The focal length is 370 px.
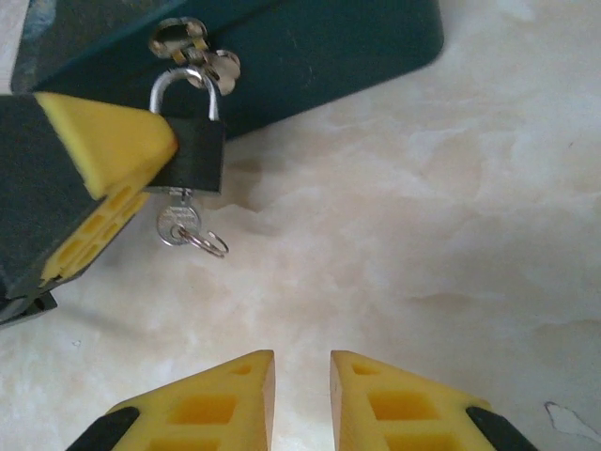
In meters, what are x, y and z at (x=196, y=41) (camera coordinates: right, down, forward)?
(-0.037, -0.066, 0.129)

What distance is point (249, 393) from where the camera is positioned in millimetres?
69

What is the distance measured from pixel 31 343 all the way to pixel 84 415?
0.072 m

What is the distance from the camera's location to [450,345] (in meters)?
0.125

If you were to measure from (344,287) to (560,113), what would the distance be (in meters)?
0.099

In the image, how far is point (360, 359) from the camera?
84 millimetres

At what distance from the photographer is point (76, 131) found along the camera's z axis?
0.109m

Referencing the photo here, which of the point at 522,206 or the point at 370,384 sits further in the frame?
the point at 522,206

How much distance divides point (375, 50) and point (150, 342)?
17.0cm

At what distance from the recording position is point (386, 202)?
14.8 cm

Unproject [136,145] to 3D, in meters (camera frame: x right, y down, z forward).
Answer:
(-0.054, -0.028, 0.121)

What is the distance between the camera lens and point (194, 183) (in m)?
0.134

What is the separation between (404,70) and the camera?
15.7 cm

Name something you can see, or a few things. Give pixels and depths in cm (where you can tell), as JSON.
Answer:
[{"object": "painted tin", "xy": [310, 47], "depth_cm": 14.2}, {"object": "small wire ring", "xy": [210, 246]}, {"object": "padlock", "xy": [192, 155], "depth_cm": 13.4}, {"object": "metal hasp", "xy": [183, 38], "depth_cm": 12.8}, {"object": "key", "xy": [175, 224], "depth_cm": 13.6}, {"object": "bench", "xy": [423, 235], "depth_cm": 13.8}]

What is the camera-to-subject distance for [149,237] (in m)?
0.205

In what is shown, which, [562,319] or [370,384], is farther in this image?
[562,319]

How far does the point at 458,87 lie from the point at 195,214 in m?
0.115

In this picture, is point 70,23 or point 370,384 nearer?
point 370,384
